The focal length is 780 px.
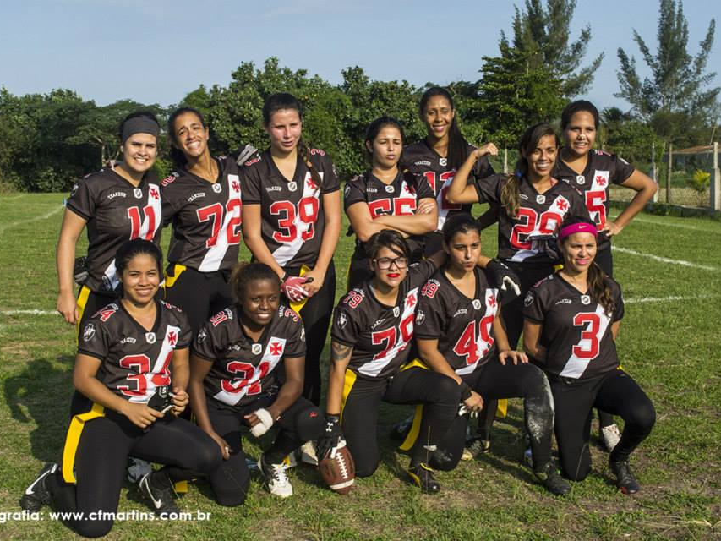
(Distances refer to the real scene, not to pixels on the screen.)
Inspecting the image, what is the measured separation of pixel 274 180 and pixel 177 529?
6.32 ft

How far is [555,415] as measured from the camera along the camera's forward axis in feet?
13.7

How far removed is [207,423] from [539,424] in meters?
1.70

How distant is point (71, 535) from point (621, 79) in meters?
63.7

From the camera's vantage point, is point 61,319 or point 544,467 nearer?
point 544,467

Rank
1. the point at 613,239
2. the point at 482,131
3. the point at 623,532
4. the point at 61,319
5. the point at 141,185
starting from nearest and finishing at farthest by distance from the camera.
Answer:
the point at 623,532
the point at 141,185
the point at 61,319
the point at 613,239
the point at 482,131

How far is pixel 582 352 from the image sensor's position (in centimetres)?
422

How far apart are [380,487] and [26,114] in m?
45.0

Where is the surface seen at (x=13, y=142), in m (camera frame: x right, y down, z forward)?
(-17.72, -6.53, 39.67)

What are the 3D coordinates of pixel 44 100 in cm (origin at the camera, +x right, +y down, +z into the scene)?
(-1979, -1066, 4873)

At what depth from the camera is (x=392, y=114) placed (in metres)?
33.1

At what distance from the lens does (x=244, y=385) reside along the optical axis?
13.8 ft

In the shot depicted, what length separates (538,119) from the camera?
31.2 m

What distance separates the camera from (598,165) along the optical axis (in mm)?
4790

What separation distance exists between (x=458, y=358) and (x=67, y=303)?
2.12 m

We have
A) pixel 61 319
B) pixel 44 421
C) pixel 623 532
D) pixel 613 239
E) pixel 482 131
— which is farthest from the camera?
pixel 482 131

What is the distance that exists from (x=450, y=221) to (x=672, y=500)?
178 centimetres

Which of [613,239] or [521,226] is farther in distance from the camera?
[613,239]

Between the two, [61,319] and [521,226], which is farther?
[61,319]

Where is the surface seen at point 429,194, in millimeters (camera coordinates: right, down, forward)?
(414, -452, 4696)

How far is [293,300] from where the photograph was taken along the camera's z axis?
4.44m

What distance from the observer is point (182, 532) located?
3598mm

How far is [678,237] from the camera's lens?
14.0m
